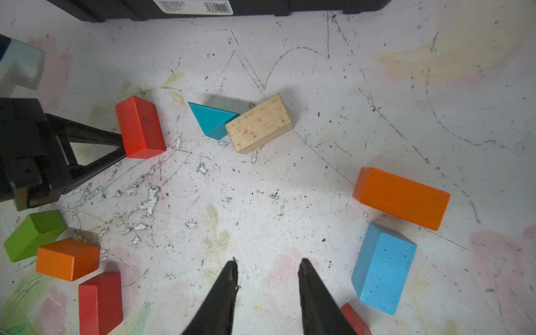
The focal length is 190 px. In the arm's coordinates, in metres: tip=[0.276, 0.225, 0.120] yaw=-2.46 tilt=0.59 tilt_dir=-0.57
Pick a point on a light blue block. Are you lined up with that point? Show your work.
Light blue block: pixel (388, 250)
Going straight down, the gripper lands at: (287, 225)
Gap right in the picture: about 0.085 m
Gap up in the picture: about -0.008 m
Picture right, in the arm's axes = (cos(yaw), sin(yaw)) = (cos(-2.46), sin(-2.46)) = (-0.777, -0.630)
Picture up, in the arm's axes = (-sin(yaw), cos(yaw)) = (0.630, -0.777)
Move = gap right * picture right + gap up * picture up = 0.085 * (-0.777, -0.630) + (-0.008) * (0.630, -0.777) = (-0.071, -0.047) m
Goal = tip + move = (0.276, 0.225) + (-0.071, -0.047) = (0.205, 0.178) m
Length of the move = sqrt((-0.071)^2 + (-0.047)^2) = 0.085 m
Lined up (within 0.02 m)? 0.085 >= 0.02, so no
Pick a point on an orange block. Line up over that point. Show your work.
Orange block: pixel (414, 201)
Going straight down, the gripper lands at: (287, 225)
Gap right in the picture: about 0.104 m
Gap up in the picture: about 0.029 m
Picture right, in the arm's axes = (cos(yaw), sin(yaw)) = (cos(-2.46), sin(-2.46)) = (-0.777, -0.630)
Picture up, in the arm's axes = (-sin(yaw), cos(yaw)) = (0.630, -0.777)
Move = gap right * picture right + gap up * picture up = 0.104 * (-0.777, -0.630) + 0.029 * (0.630, -0.777) = (-0.063, -0.088) m
Goal = tip + move = (0.276, 0.225) + (-0.063, -0.088) = (0.213, 0.137) m
Length of the move = sqrt((-0.063)^2 + (-0.088)^2) = 0.108 m
Lined up to begin with (within 0.02 m)? 0.108 >= 0.02, so no
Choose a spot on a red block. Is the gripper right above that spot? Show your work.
Red block: pixel (142, 135)
Going straight down, the gripper lands at: (287, 225)
Gap right in the picture: about -0.154 m
Gap up in the picture: about 0.089 m
Picture right, in the arm's axes = (cos(yaw), sin(yaw)) = (cos(-2.46), sin(-2.46)) = (-0.777, -0.630)
Picture up, in the arm's axes = (-sin(yaw), cos(yaw)) = (0.630, -0.777)
Move = gap right * picture right + gap up * picture up = -0.154 * (-0.777, -0.630) + 0.089 * (0.630, -0.777) = (0.176, 0.028) m
Goal = tip + move = (0.276, 0.225) + (0.176, 0.028) = (0.452, 0.253) m
Length of the move = sqrt(0.176^2 + 0.028^2) = 0.178 m
Lined up (within 0.02 m)? 0.178 >= 0.02, so no
